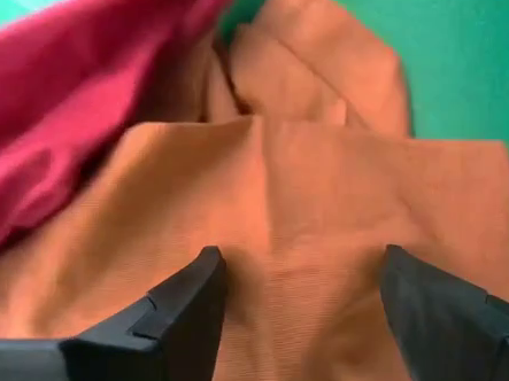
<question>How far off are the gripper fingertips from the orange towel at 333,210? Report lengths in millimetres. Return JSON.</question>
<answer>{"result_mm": 23}</answer>
